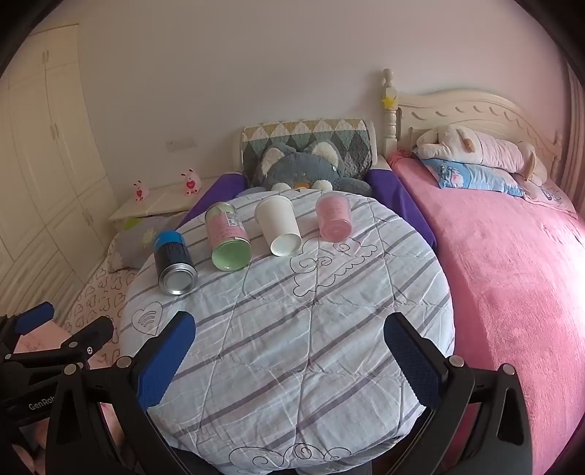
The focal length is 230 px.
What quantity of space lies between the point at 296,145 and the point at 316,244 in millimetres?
810

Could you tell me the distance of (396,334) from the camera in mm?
93

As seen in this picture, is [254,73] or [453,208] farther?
[254,73]

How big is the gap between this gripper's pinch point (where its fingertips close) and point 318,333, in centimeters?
14.3

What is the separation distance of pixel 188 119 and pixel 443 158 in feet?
4.84

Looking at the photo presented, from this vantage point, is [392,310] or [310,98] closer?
[392,310]

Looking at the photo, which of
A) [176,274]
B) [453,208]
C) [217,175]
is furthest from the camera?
[217,175]

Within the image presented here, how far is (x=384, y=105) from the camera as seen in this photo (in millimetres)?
923

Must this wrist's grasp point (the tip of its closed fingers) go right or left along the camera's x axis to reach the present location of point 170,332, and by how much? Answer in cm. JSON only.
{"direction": "left", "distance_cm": 5.3}

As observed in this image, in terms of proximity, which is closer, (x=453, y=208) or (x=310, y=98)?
(x=453, y=208)

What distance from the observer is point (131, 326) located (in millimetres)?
281

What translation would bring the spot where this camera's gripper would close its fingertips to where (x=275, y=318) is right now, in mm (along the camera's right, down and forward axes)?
(-17, 50, 151)

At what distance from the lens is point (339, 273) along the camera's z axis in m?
0.32

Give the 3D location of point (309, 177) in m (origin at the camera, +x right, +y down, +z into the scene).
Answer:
(0.090, -0.317, 0.945)

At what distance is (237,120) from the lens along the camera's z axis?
1149mm

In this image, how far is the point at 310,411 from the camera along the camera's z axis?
182mm

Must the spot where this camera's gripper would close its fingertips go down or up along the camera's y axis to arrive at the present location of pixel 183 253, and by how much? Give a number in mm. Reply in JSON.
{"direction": "up", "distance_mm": 33}

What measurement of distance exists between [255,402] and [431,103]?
4.636 feet

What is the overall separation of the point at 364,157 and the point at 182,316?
1.09 m

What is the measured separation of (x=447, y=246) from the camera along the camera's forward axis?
0.55 m

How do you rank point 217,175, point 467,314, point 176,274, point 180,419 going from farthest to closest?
point 217,175
point 467,314
point 176,274
point 180,419

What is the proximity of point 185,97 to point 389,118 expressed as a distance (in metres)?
1.21

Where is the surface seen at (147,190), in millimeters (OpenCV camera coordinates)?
(-1062, -455, 1417)

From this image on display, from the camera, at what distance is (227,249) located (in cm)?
33.3

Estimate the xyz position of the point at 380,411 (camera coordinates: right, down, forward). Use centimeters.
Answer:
(9.2, 16.0, 16.8)

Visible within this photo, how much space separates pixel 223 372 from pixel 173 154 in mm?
1544

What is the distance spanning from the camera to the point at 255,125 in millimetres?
1108
